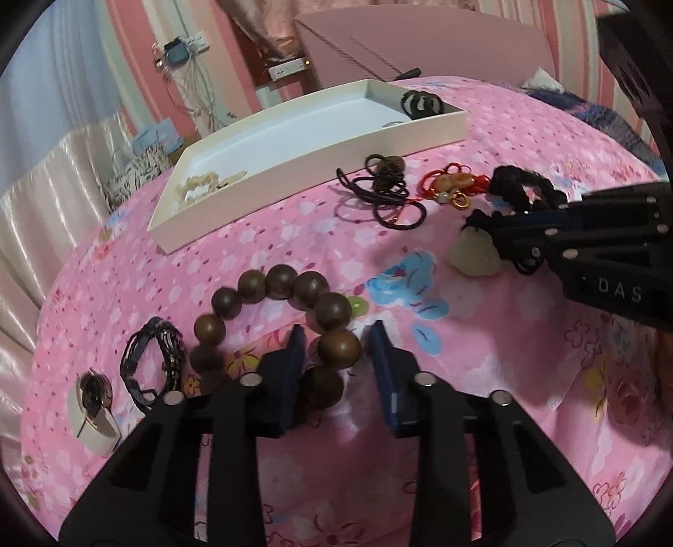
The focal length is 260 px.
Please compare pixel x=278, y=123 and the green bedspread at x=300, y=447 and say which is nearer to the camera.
not in the image
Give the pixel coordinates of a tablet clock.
no tablet clock visible
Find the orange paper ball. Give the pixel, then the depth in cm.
not in view
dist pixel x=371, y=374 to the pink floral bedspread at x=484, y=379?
5cm
